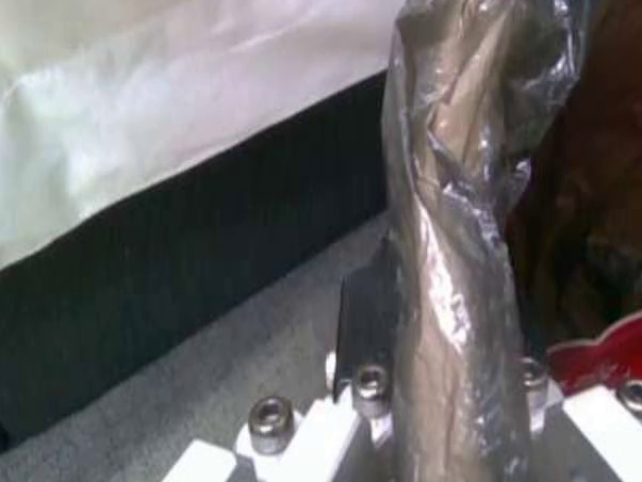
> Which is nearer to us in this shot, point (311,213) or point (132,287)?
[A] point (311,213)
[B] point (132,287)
[B] point (132,287)
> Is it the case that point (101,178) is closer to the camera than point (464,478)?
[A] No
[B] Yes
[A] No
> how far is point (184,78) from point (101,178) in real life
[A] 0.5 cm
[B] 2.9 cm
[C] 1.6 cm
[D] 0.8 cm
[B] 2.9 cm
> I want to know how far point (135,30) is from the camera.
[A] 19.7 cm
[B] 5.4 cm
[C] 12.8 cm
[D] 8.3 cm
[C] 12.8 cm
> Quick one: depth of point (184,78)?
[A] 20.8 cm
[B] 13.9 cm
[B] 13.9 cm
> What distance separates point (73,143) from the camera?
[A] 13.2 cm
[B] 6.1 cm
[A] 13.2 cm
